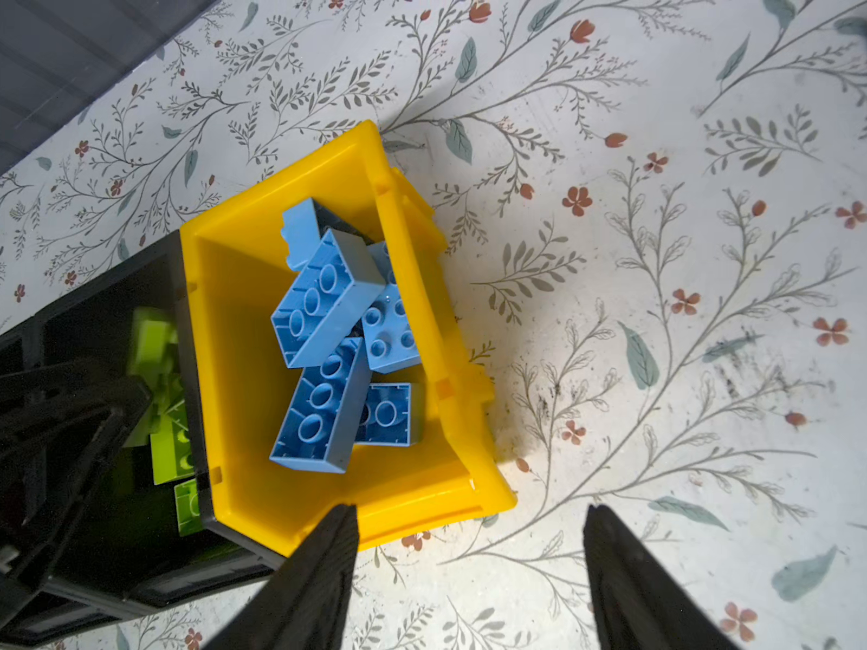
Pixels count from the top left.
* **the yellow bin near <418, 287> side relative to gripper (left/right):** Left.
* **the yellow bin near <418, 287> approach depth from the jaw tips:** 0.08 meters.
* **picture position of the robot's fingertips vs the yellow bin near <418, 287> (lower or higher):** Lower.
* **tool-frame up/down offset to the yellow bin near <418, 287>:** Up 0.03 meters.
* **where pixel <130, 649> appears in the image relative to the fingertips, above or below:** Below.
